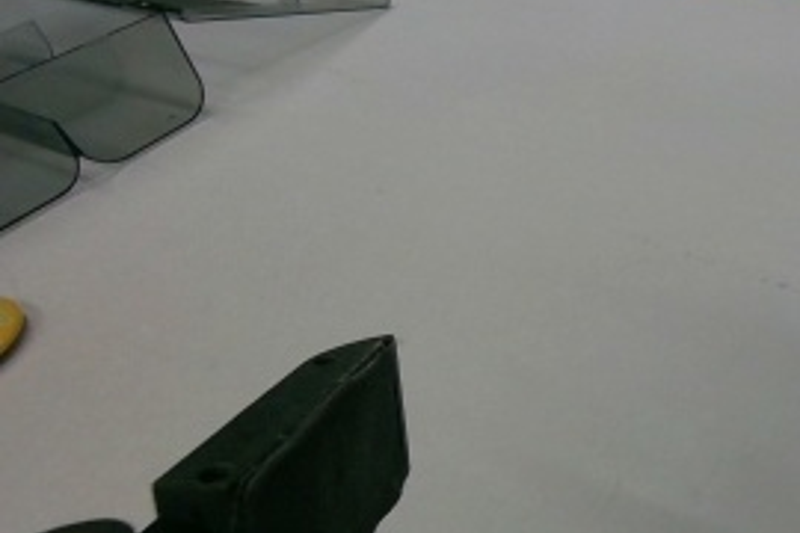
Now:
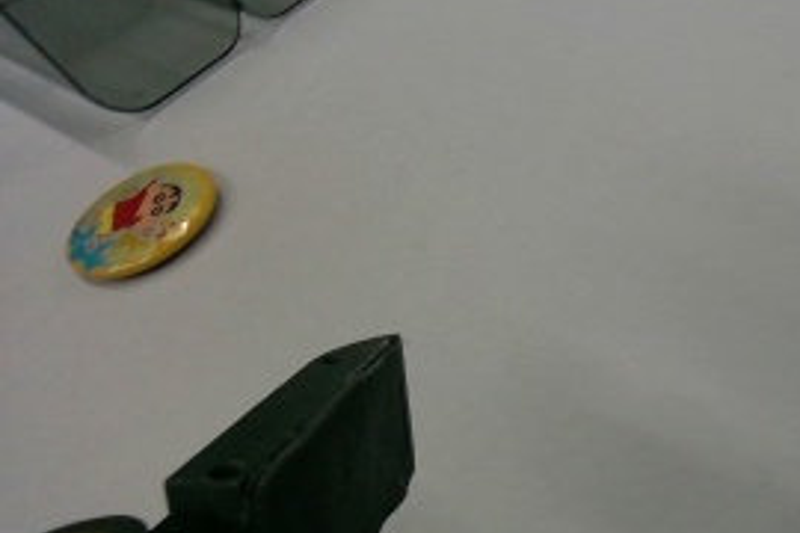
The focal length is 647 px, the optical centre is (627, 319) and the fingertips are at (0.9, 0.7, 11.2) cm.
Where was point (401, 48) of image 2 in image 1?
[231, 189]
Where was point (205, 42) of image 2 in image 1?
[42, 185]
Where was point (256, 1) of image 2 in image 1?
[96, 148]
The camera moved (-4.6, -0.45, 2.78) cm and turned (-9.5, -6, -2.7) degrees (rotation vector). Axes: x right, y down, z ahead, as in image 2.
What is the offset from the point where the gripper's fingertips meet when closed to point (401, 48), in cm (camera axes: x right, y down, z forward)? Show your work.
Match in image 1: (231, 189)
Lens distortion: small
With the camera's turn undone = (231, 189) rotated by (9.5, 6, 2.7) degrees = (311, 66)
Parallax in x = 311 - 401 = -90 px
Pixels from centre = 311 - 627 = -316 px
Depth = (focal length · move right - pixels from centre · move ahead) / parallax = (647 · (-4.6) - (-316) · 2.78) / (-90) = (-2976.2 - (-878.48)) / (-90) = -2097.72 / (-90) = 23.3 cm
Right of the camera = (x - centre x) · depth / focal length = (401 - 627) · 23.3 / 647 = -8.1 cm
Down from the camera = (y - centre y) · depth / focal length = (48 - 319) · 23.3 / 647 = -9.8 cm
Offset = (right, down, depth) - fingertips = (-8.1, -9.8, 23.3) - (0.9, 0.7, 11.2) = (-9.0, -10.5, 12.1) cm
Between the fingers? no
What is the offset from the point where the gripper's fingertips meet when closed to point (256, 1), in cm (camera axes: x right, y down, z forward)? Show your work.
Match in image 1: (96, 148)
Lens distortion: small
With the camera's turn undone = (96, 148) rotated by (9.5, 6, 2.7) degrees = (184, 22)
Parallax in x = 184 - 256 = -72 px
Pixels from centre = 184 - 627 = -443 px
Depth = (focal length · move right - pixels from centre · move ahead) / parallax = (647 · (-4.6) - (-443) · 2.78) / (-72) = (-2976.2 - (-1231.54)) / (-72) = -1744.66 / (-72) = 24.2 cm
Right of the camera ≈ -14.0 cm
Down from the camera ≈ -12.1 cm
Offset = (right, down, depth) - fingertips = (-14.0, -12.1, 24.2) - (0.9, 0.7, 11.2) = (-14.9, -12.8, 13.0) cm
Between the fingers? no
